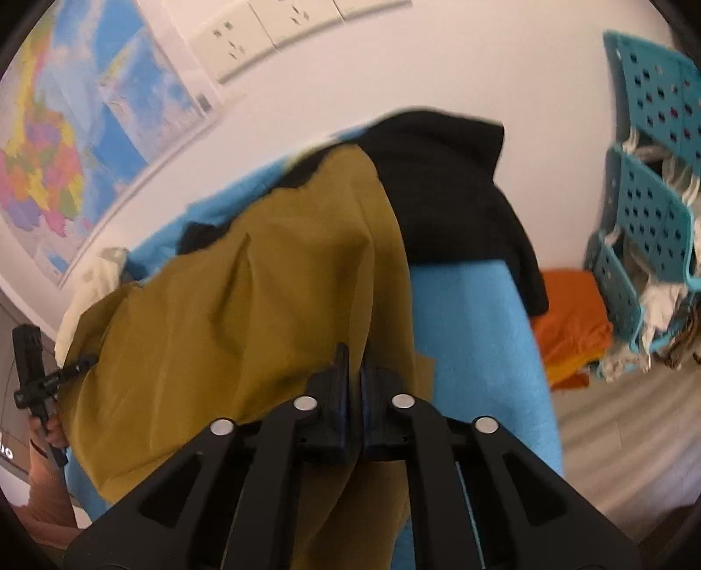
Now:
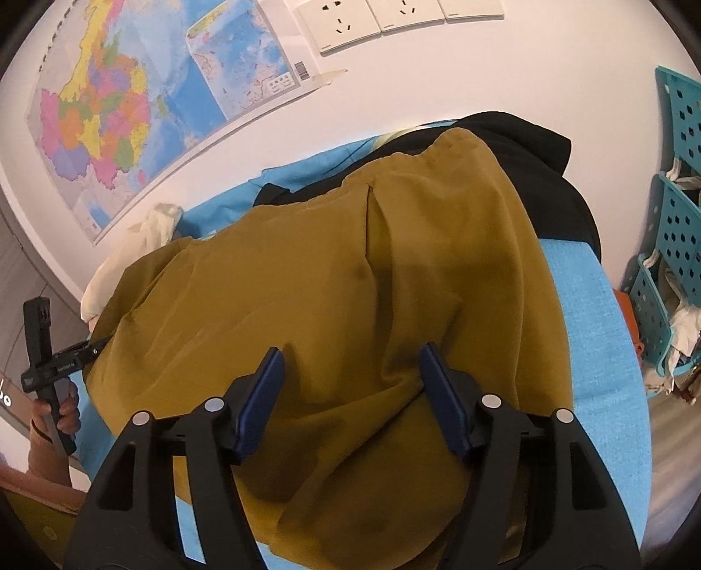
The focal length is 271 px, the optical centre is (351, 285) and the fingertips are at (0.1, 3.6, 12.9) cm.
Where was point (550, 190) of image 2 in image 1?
[450, 207]
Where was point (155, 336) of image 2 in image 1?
[106, 391]
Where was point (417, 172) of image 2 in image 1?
[293, 210]
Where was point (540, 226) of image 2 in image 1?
[438, 253]
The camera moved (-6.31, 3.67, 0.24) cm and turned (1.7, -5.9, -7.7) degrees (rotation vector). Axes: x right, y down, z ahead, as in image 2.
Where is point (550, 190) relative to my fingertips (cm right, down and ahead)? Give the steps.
Same point in image 1: (450, 207)
Lens distortion: too large to triangulate
Depth ~ 16.3 cm
Right of the camera ~ 15.9 cm
Down from the camera ~ -7.6 cm
Offset = (right, down, depth) - fingertips = (15.9, -7.6, 16.3) - (0.1, 3.6, 12.9) = (15.8, -11.2, 3.4) cm
Is that point where the fingertips would close? no
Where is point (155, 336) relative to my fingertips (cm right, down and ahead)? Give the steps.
Same point in image 1: (106, 391)
Lens distortion: too large to triangulate
Depth ~ 17.7 cm
Right of the camera ~ -16.1 cm
Down from the camera ~ 4.3 cm
Offset = (right, down, depth) - fingertips = (-16.1, 4.3, 17.7) - (0.1, 3.6, 12.9) = (-16.2, 0.7, 4.8) cm
Is that point where the fingertips would close? no
